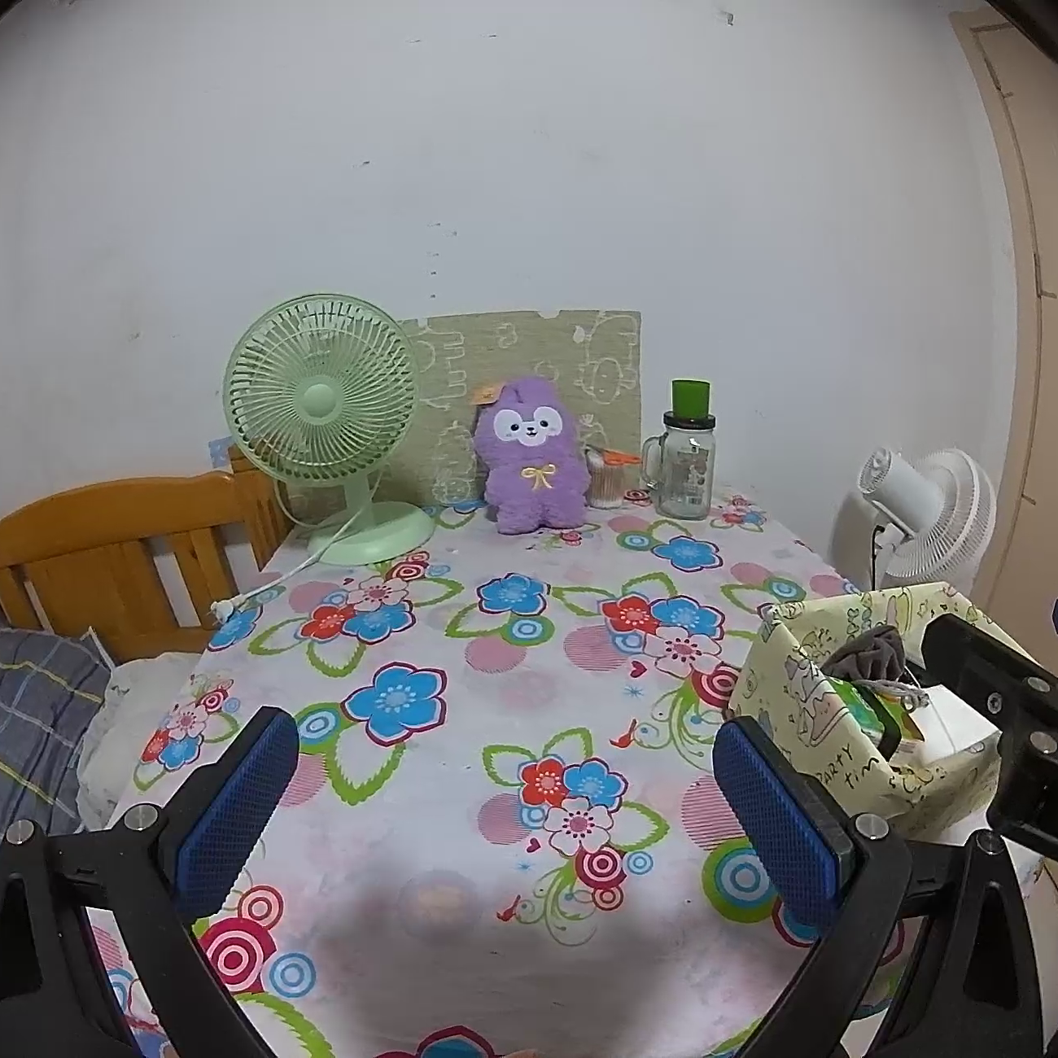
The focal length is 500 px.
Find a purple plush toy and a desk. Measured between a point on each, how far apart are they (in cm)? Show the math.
Purple plush toy: pixel (536, 456), depth ≈ 63.6 cm
Desk: pixel (498, 652), depth ≈ 43.4 cm
Gap in the image plane ≈ 22.2 cm
Depth gap = 63.6 − 43.4 = 20.2 cm
Distance = √(gap in the image plane² + depth gap²) = √(22.2² + 20.2²) = 30.0 cm
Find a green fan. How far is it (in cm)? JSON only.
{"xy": [327, 424], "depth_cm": 48.7}
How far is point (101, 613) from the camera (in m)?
0.76
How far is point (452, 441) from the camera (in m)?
0.74
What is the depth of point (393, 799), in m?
0.30
